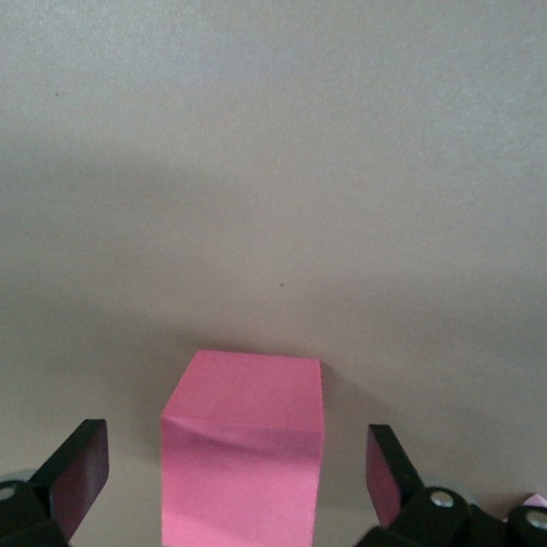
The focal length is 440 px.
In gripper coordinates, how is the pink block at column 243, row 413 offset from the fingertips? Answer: 0.002 meters right, 0.013 meters up, 0.001 meters back
